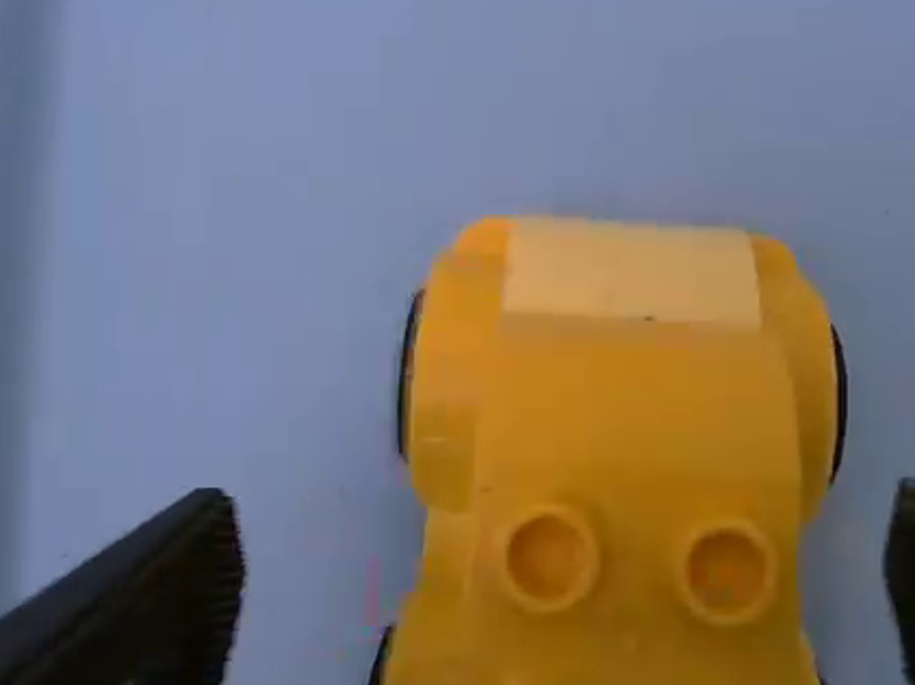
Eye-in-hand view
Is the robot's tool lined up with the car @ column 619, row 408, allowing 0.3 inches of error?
No
